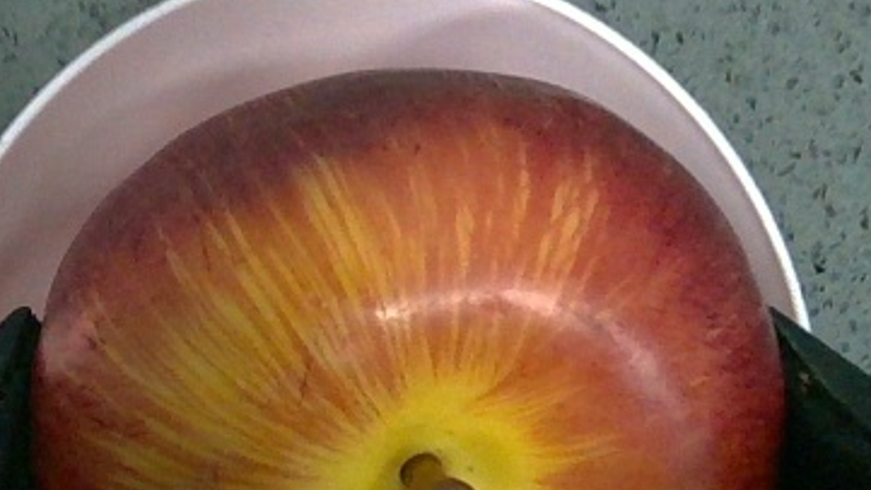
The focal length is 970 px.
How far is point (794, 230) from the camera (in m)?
0.181
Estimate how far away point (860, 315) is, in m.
0.180
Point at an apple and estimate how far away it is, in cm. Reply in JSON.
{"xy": [408, 380], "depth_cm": 7.7}
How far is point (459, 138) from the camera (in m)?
0.082
